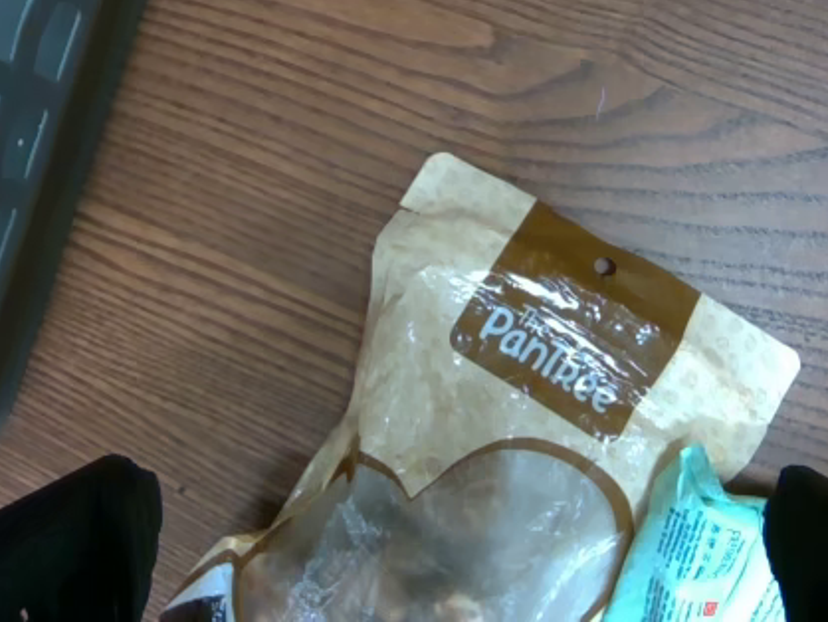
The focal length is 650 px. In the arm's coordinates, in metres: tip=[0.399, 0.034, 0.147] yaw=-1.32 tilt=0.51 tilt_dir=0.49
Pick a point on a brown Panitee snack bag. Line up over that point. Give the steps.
Brown Panitee snack bag: pixel (553, 365)
Spot straight below the gripper: (500, 380)
Gap right in the image ≈ 0.018 m
Gap up in the image ≈ 0.005 m
Image right, in the arm's axes = (cos(yaw), sin(yaw)) = (cos(-1.32), sin(-1.32)) = (0.248, -0.969)
Image up, in the arm's axes = (-sin(yaw), cos(yaw)) = (0.969, 0.248)
Move = gap right · image right + gap up · image up = 0.018 · (0.248, -0.969) + 0.005 · (0.969, 0.248) = (0.009, -0.016) m
Goal = tip + move = (0.399, 0.034) + (0.009, -0.016) = (0.408, 0.018) m
Length of the move = √(0.009² + (-0.016)²) = 0.018 m
Lined up before moving (within 0.02 m)? 0.018 < 0.02, so yes
